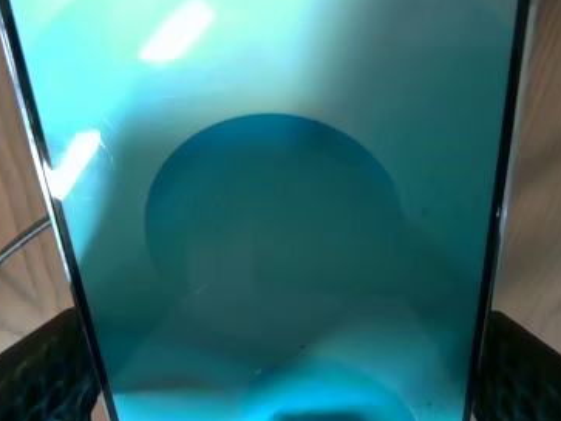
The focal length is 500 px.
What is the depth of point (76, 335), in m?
0.091
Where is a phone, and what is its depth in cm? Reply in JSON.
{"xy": [265, 53], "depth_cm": 7.0}
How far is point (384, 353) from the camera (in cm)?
8.8
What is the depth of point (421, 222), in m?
0.079
